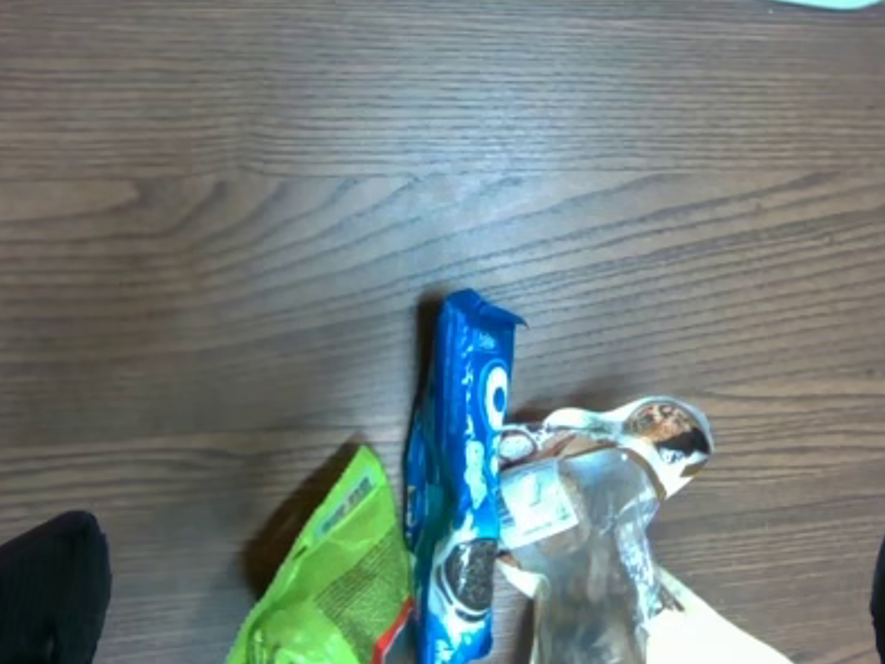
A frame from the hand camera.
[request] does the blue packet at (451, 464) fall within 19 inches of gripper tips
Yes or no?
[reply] Yes.
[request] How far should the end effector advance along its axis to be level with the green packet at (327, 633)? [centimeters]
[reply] 14.2 centimeters.
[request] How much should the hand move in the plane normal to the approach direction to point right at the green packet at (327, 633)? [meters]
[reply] 0.065 meters left, 0.190 meters down.
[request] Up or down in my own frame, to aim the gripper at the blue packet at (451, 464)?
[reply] Down.
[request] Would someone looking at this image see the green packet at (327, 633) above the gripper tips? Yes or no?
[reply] No.
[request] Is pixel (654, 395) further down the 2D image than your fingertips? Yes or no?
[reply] No.
